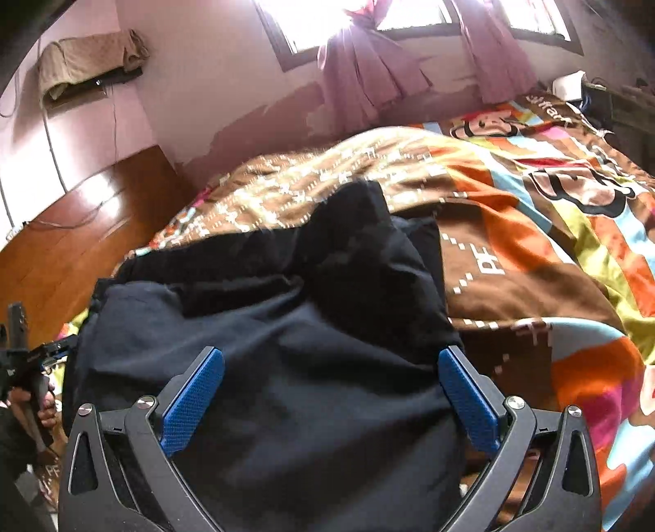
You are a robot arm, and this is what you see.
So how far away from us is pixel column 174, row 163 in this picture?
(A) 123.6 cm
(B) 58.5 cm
A
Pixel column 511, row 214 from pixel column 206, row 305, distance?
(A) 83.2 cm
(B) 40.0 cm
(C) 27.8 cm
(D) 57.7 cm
C
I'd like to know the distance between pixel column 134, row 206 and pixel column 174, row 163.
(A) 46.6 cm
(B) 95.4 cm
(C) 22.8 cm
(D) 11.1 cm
A
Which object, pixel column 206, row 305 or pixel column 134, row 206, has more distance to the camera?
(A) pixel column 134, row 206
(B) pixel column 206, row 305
A
